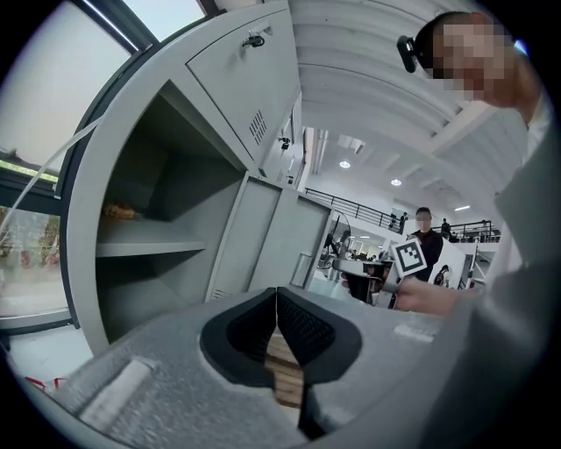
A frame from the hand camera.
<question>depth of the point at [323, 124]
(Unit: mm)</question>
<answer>1394 mm</answer>
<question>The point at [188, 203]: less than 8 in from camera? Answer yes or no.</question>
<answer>no</answer>
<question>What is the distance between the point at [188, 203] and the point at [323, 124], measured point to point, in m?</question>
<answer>1.775 m</answer>
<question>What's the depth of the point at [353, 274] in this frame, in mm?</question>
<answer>246 mm</answer>
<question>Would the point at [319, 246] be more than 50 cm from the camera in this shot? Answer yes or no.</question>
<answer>no</answer>
